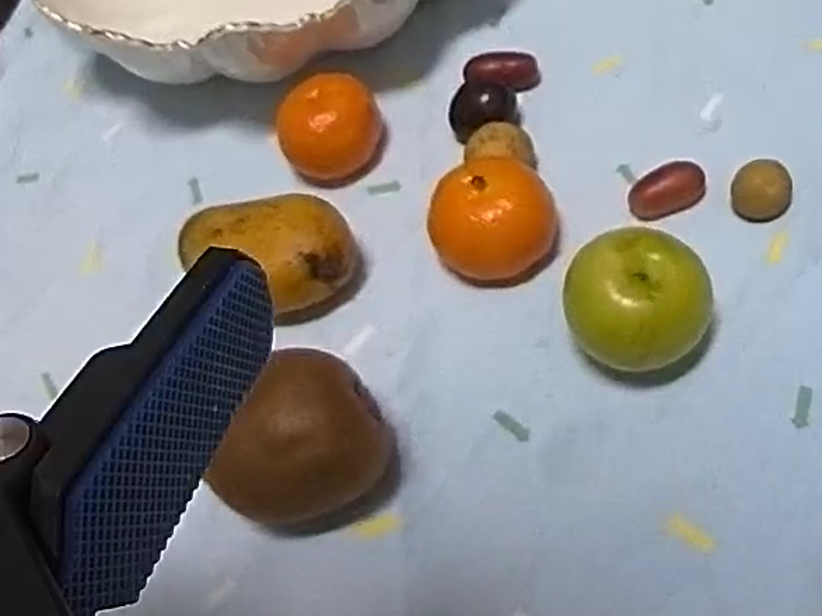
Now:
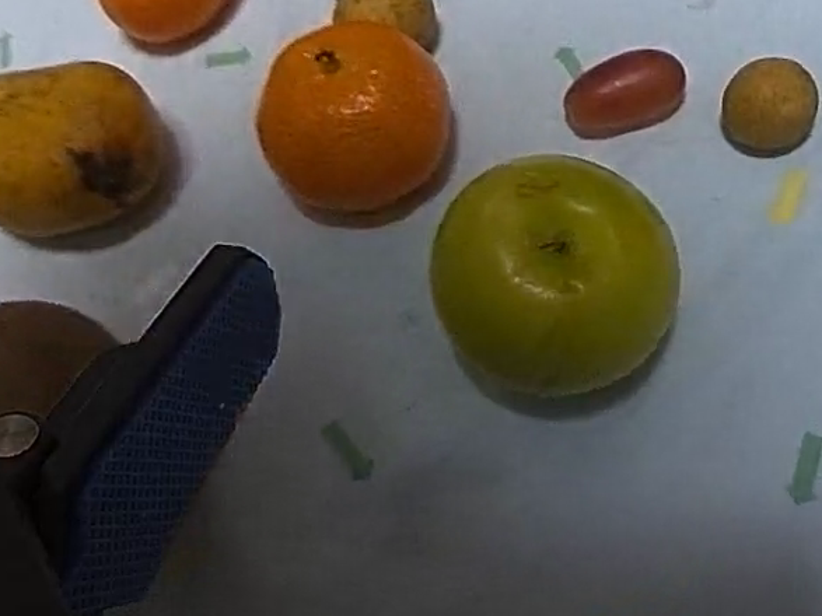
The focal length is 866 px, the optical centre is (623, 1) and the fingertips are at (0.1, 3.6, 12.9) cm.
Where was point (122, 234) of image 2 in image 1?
[328, 310]
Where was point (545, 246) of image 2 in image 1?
[633, 276]
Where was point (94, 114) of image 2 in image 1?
[315, 228]
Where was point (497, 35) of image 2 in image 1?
[576, 159]
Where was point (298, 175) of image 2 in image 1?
[463, 258]
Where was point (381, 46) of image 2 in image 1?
[510, 171]
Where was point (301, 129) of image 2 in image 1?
[464, 227]
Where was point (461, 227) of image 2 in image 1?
[581, 272]
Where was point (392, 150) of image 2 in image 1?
[524, 237]
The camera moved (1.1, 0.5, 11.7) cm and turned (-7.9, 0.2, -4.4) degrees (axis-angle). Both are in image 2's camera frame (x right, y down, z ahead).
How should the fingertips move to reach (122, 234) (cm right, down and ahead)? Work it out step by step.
Match in image 1: (328, 310)
Lens distortion: too large to triangulate
Depth ≈ 19.2 cm
Right of the camera ≈ -13.1 cm
Down from the camera ≈ 6.1 cm
Offset = (right, down, depth) − fingertips = (-13.1, 6.1, 19.2) − (0.1, 3.6, 12.9) = (-13.2, 2.5, 6.3) cm
Is that point where the fingertips would close? no
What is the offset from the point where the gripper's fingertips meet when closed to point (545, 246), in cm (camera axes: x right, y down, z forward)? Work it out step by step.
Match in image 1: (633, 276)
Lens distortion: too large to triangulate
Depth ≈ 14.8 cm
Right of the camera = (x − centre x) × depth ÷ focal length = (545 − 623) × 14.8 ÷ 866 = -1.3 cm
Down from the camera = (y − centre y) × depth ÷ focal length = (246 − 1) × 14.8 ÷ 866 = 4.2 cm
Offset = (right, down, depth) − fingertips = (-1.3, 4.2, 14.8) − (0.1, 3.6, 12.9) = (-1.4, 0.6, 1.9) cm
Is that point where the fingertips would close? no
